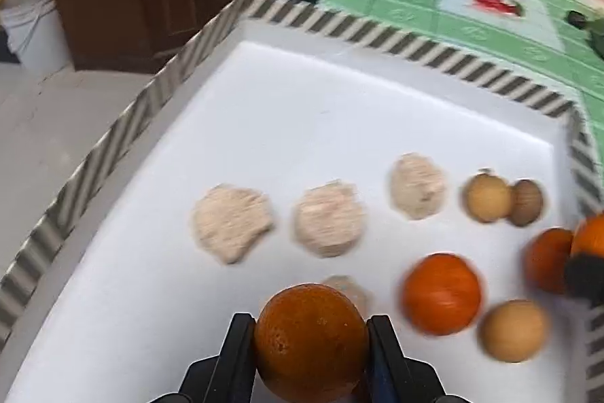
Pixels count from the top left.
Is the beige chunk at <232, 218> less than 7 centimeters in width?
Yes
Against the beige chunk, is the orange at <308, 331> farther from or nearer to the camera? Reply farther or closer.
closer
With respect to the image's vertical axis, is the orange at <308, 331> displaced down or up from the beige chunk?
down
